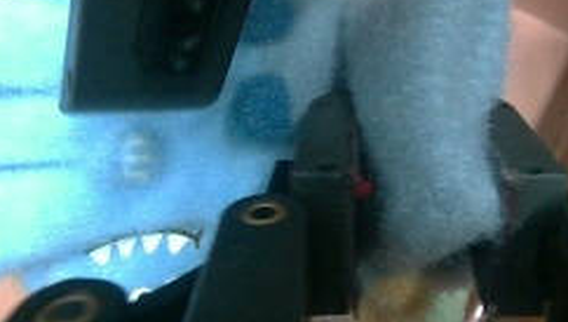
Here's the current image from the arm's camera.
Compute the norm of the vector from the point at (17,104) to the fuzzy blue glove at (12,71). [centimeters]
0.6cm
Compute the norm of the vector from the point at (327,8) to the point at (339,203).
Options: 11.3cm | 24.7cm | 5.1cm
5.1cm
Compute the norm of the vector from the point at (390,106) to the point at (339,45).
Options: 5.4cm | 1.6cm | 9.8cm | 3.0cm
3.0cm
